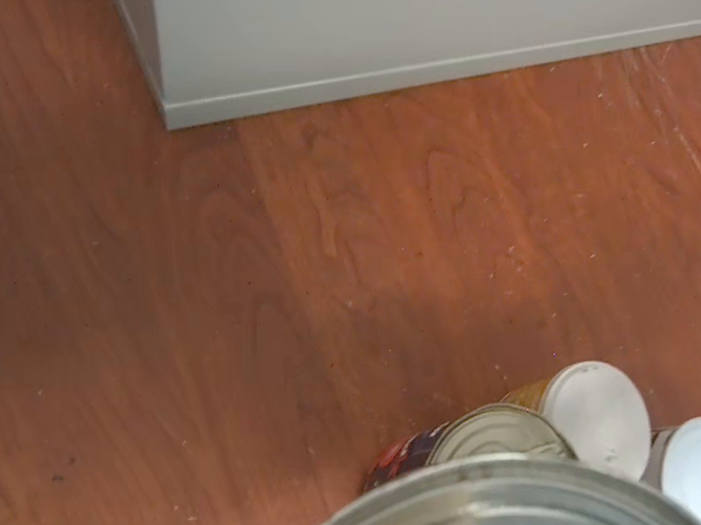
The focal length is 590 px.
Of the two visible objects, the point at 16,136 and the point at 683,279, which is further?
the point at 683,279

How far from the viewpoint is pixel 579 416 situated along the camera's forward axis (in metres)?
0.268

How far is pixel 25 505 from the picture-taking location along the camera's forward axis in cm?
28.4

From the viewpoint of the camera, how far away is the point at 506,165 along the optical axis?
0.396 metres

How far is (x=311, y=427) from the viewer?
1.035ft

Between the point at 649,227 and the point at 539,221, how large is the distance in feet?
0.318

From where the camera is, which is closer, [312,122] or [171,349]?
[171,349]

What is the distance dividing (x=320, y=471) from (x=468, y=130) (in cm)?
22.4

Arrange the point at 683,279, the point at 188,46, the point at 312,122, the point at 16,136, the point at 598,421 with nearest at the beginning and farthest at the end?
the point at 598,421, the point at 188,46, the point at 16,136, the point at 312,122, the point at 683,279

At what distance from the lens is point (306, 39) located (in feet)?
1.070

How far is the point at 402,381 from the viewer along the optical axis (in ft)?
1.094

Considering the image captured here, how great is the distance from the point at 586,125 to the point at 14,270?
0.353 m

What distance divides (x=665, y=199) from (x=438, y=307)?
0.706 ft

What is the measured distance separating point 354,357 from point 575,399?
12.4 centimetres

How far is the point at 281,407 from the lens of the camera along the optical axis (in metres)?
0.316

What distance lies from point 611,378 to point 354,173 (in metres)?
0.186

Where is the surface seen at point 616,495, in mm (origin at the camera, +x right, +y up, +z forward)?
(35, -29, 70)

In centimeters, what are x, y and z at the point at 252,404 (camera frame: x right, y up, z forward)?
(-4.6, -6.8, 31.4)

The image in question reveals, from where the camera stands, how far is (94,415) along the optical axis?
30.0 cm

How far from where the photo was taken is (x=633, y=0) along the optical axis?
397mm

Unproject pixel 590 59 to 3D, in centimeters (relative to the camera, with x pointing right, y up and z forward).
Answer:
(18.7, 14.7, 44.6)

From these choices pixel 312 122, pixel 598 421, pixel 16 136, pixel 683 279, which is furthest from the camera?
pixel 683 279

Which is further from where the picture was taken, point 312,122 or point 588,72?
point 588,72
